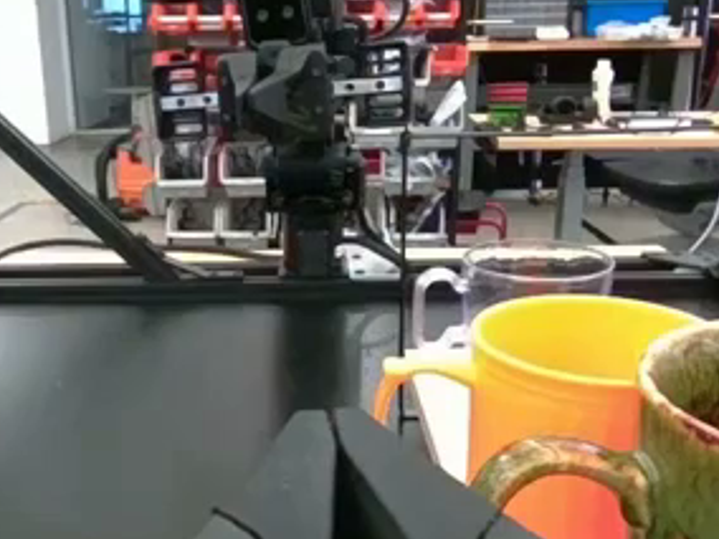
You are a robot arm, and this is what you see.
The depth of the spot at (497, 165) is 369.8 cm.
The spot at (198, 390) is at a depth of 56.0 cm.
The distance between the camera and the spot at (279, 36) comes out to 58.2 cm.
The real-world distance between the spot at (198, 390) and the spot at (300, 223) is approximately 23.3 cm.
